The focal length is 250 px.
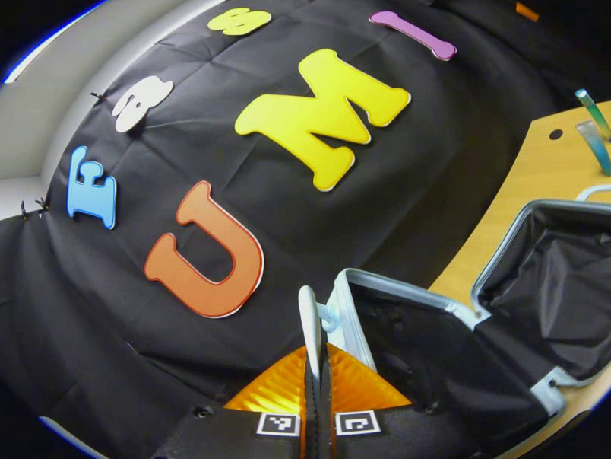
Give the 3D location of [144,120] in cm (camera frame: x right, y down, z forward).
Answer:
(-45.1, -34.9, 49.4)

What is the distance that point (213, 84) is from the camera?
478 millimetres

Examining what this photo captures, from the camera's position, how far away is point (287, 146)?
18.67 inches

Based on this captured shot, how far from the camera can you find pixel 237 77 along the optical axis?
1.554 feet

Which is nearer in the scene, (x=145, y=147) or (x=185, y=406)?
(x=185, y=406)

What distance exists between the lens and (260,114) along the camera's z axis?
476mm

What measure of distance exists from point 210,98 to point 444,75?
0.60m

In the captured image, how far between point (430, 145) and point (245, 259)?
49.2 cm

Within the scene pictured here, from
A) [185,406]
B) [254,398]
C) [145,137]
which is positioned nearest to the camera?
[254,398]

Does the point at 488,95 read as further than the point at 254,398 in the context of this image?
Yes

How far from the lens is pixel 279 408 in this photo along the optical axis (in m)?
0.07

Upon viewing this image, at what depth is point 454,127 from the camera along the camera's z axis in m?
0.44

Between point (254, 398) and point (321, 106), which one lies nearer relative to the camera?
point (254, 398)

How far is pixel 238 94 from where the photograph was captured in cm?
47.7

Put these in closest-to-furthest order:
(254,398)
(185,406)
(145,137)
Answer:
(254,398) < (185,406) < (145,137)

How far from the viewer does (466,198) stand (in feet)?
1.48

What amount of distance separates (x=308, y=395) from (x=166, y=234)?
1.801 feet

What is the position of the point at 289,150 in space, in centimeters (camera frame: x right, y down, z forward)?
(-3.5, -18.6, 47.5)

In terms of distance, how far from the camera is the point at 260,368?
48.8 centimetres

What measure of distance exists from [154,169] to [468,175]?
75.7cm

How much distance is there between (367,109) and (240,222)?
389 mm

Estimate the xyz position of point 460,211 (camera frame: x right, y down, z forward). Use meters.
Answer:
(0.343, -0.049, 0.454)

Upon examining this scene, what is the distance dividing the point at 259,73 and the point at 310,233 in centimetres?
46.5
